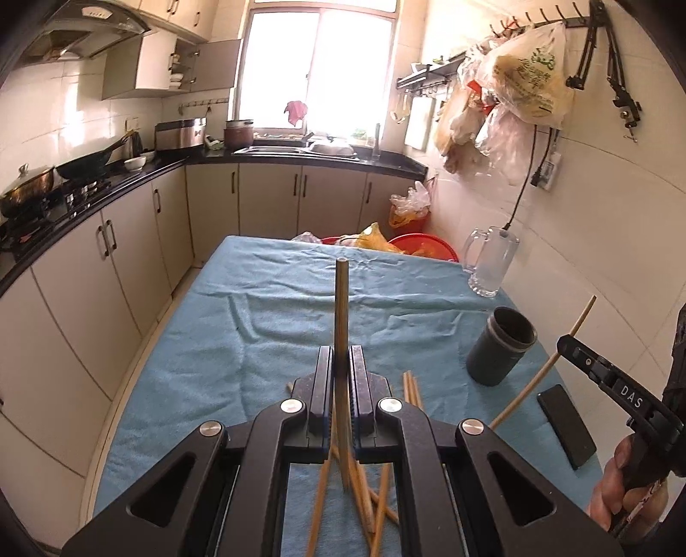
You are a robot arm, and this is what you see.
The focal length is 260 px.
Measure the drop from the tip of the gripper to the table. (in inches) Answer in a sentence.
The fingertips are 7.3 inches off the table.
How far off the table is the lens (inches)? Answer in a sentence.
The lens's height over the table is 11.3 inches.
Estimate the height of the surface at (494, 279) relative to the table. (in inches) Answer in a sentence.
The surface at (494, 279) is 1.7 inches above the table.
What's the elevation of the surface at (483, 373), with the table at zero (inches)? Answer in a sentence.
Relative to the table, the height of the surface at (483, 373) is 0.8 inches.
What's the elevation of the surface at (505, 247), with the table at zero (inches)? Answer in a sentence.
Relative to the table, the height of the surface at (505, 247) is 5.0 inches.
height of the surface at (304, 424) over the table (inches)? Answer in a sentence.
Relative to the table, the height of the surface at (304, 424) is 8.4 inches.
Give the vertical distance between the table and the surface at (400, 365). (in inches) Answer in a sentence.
Relative to the table, the height of the surface at (400, 365) is 0.0 inches.
